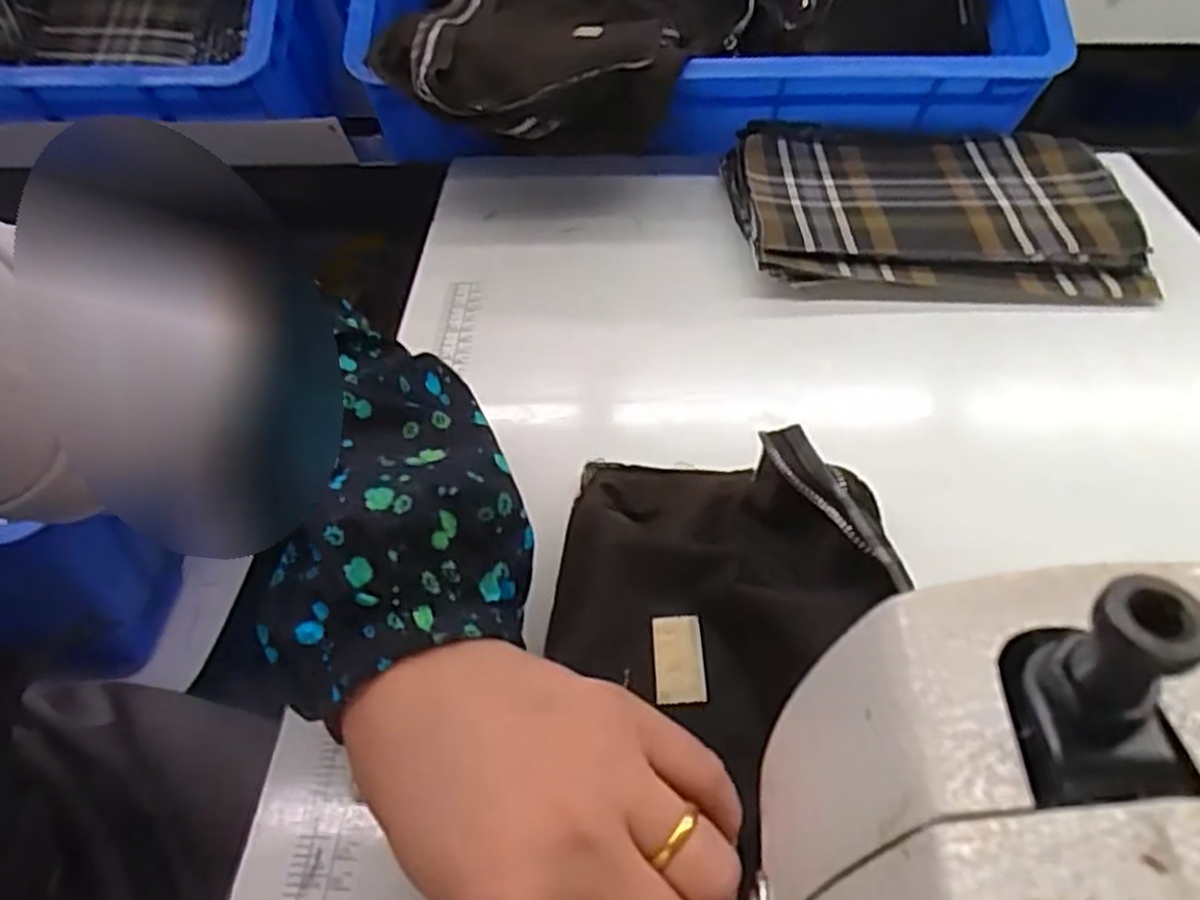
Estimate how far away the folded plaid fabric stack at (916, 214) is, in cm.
55.0
